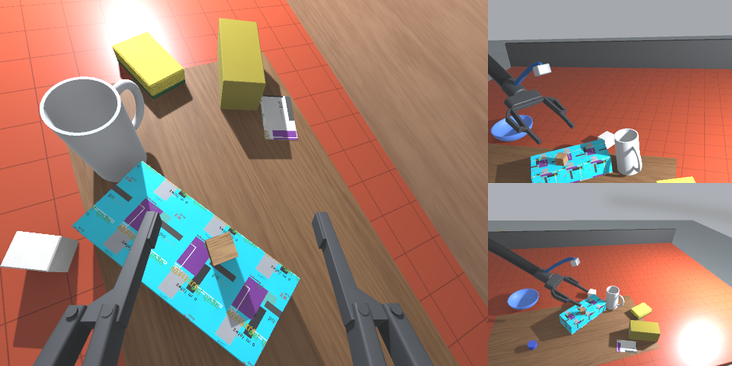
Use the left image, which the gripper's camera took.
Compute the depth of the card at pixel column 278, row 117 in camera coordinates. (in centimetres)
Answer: Roughly 37.6 cm
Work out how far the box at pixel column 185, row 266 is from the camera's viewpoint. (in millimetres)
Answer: Roughly 222 mm
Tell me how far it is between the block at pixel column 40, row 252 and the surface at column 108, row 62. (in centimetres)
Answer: Roughly 29.0 cm
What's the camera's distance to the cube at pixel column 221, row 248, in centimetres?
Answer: Roughly 21.1 cm
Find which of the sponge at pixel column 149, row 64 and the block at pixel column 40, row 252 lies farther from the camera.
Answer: The sponge
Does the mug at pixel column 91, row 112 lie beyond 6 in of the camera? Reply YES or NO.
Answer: YES
